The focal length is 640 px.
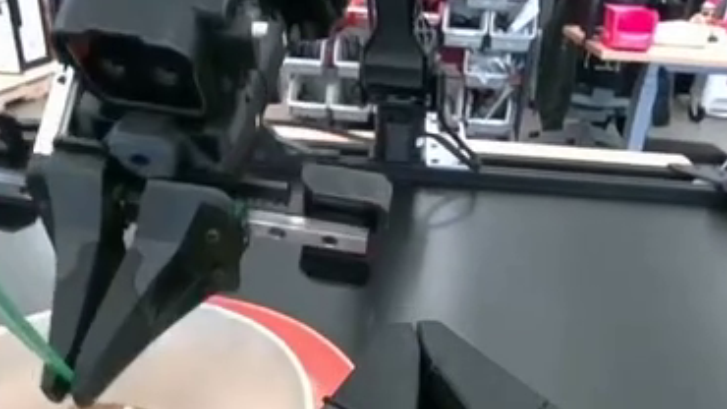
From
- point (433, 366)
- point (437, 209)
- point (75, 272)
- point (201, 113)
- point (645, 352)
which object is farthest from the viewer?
point (437, 209)

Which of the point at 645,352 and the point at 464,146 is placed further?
the point at 464,146

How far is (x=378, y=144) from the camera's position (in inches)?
28.71

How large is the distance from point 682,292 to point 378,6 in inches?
14.86

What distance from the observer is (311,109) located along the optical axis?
7.540ft

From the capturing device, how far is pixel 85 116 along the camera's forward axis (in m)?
0.25

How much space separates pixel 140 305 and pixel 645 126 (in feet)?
8.82

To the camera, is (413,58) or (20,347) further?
(413,58)

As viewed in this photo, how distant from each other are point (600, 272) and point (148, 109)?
0.43 metres

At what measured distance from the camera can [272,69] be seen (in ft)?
0.99

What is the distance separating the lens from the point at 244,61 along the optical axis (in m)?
0.23

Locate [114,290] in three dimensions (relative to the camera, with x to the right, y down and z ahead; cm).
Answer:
(-8.6, 2.9, 21.6)

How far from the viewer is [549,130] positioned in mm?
2815

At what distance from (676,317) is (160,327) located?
41.2cm

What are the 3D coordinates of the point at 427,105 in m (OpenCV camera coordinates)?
(0.070, -0.109, 0.715)

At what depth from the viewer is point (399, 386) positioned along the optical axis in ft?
0.25

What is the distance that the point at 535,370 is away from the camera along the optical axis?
16.43 inches

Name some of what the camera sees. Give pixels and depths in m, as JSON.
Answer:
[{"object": "round white bowl", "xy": [240, 398], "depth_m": 0.330}]
